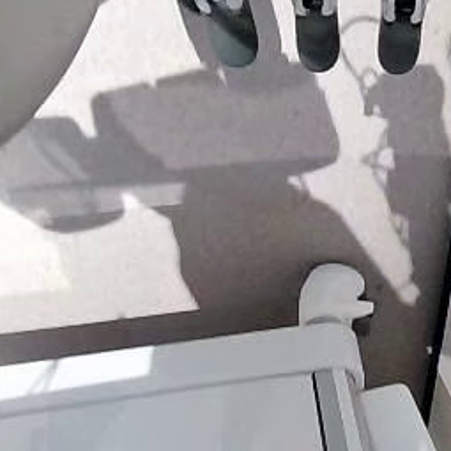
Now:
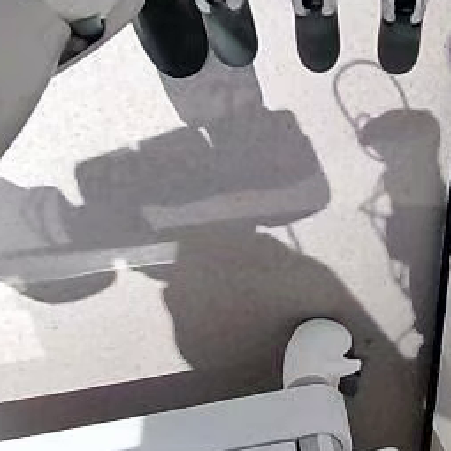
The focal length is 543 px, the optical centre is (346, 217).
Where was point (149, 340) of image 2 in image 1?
[170, 276]
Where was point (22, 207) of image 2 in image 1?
[46, 141]
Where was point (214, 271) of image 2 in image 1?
[233, 212]
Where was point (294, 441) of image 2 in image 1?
[310, 374]
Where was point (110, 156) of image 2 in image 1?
[128, 91]
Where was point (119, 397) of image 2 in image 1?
[141, 328]
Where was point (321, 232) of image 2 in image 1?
[331, 180]
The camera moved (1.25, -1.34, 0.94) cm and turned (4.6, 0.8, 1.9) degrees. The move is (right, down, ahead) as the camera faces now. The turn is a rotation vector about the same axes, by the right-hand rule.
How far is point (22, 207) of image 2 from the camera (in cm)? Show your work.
Same point in image 1: (46, 141)
Lens distortion: too large to triangulate
Depth ≈ 65.2 cm
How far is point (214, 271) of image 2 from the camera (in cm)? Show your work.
Same point in image 1: (233, 212)
Lens distortion: small
Without the rotation = (233, 212) rotated by (-4.6, -0.8, -1.9) degrees = (225, 260)
Parallax in x = 225 - 214 = 11 px
Pixels from centre = 225 - 346 = -121 px
Depth = (focal length * move right - pixels from centre * move ahead) / parallax = (543 * 1.25 - (-121) * 0.94) / 11 = (678.75 - (-113.74)) / 11 = 792.49 / 11 = 72.0 cm
